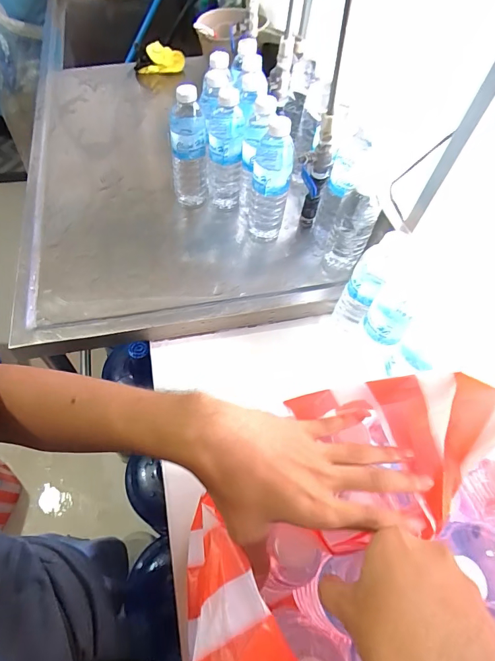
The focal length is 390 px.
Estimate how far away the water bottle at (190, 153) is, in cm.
68.7
